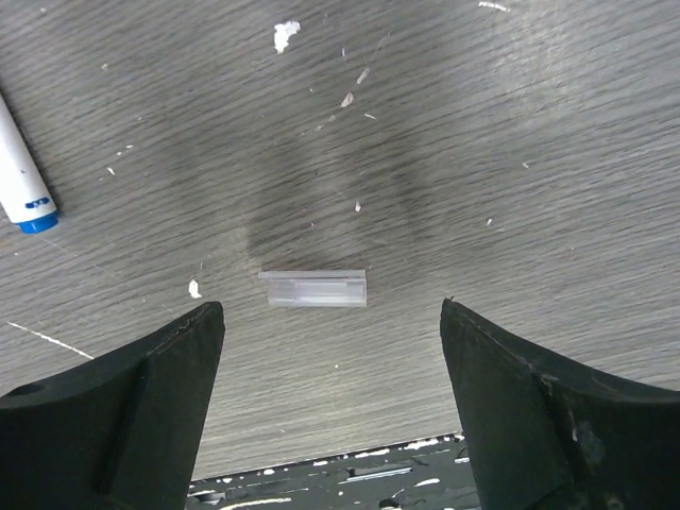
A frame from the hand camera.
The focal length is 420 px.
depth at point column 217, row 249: 17.0 centimeters
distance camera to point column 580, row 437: 6.4 centimeters
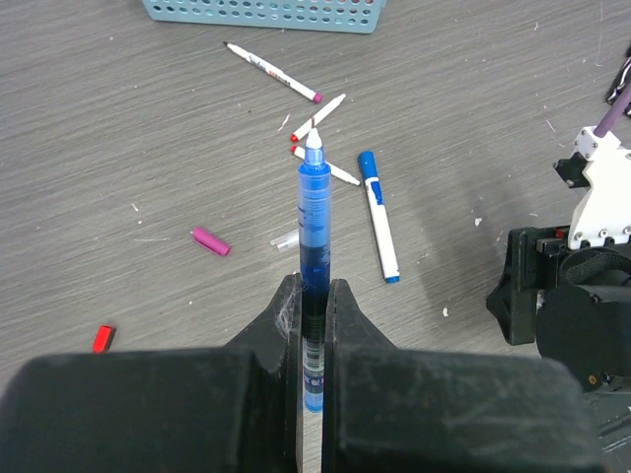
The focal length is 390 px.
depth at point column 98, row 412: 3.2 centimeters
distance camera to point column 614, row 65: 47.0 centimeters
